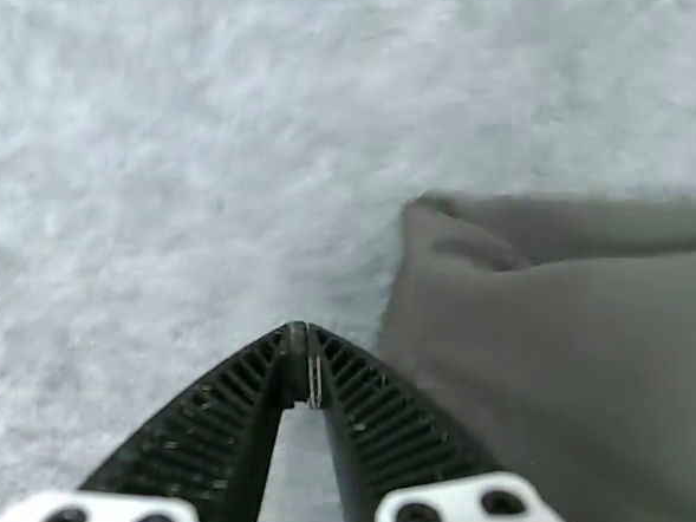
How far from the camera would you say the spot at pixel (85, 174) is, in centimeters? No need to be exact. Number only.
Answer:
12
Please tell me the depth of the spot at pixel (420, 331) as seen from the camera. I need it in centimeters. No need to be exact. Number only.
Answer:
13
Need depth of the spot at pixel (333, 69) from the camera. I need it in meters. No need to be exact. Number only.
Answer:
0.13
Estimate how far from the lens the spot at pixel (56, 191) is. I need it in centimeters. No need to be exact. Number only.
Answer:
12
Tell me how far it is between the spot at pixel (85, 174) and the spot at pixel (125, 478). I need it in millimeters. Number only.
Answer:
74
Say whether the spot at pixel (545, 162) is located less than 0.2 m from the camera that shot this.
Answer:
yes
